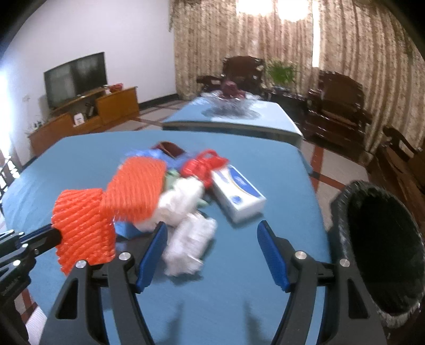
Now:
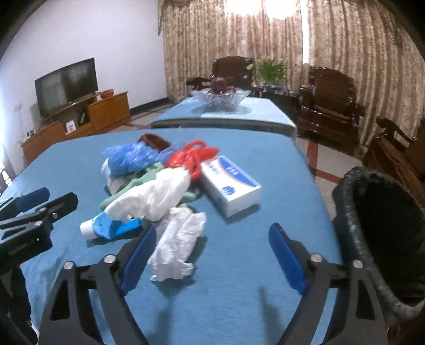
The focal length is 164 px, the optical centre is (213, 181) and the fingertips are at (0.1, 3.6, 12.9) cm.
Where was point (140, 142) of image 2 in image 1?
[157, 149]
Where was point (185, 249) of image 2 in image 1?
[196, 247]
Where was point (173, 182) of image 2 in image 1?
[190, 192]
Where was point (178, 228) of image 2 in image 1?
[190, 229]
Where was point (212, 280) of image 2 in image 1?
[220, 277]
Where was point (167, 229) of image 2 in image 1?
[180, 229]
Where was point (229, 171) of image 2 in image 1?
[237, 182]
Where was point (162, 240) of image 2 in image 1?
[175, 238]
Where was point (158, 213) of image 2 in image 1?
[176, 219]
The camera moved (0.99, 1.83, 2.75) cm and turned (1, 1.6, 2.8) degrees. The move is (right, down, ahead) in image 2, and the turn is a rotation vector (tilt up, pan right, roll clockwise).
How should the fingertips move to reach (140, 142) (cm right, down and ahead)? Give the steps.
Same point in image 1: (157, 149)
Lens distortion: too large to triangulate
Estimated depth ≈ 25.0 cm
Right of the camera ≈ -12.1 cm
Down from the camera ≈ -6.5 cm
From the fingertips = (right, down, depth) − fingertips = (-12.1, -6.5, 25.0) − (0.1, 3.6, 12.9) = (-12.2, -10.1, 12.1) cm
Would the fingertips close on that exact spot? no
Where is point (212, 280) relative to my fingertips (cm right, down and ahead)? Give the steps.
Same point in image 1: (220, 277)
Lens distortion: too large to triangulate
Estimated depth ≈ 14.9 cm
Right of the camera ≈ 0.0 cm
Down from the camera ≈ 10.5 cm
From the fingertips = (right, down, depth) − fingertips = (0.0, 10.5, 14.9) − (0.1, 3.6, 12.9) = (-0.1, 6.9, 2.0) cm
Would the fingertips close on that exact spot? no
